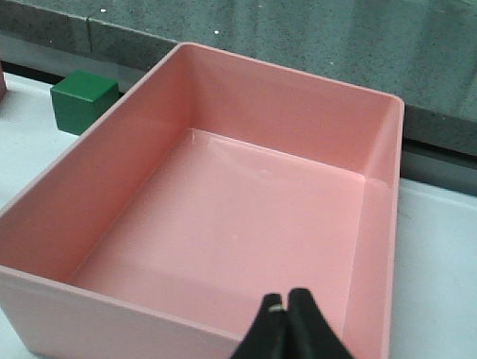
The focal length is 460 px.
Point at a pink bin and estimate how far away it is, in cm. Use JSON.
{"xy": [236, 181], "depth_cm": 49.0}
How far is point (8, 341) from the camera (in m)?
0.32
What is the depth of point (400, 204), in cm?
51.5
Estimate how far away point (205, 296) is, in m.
0.38
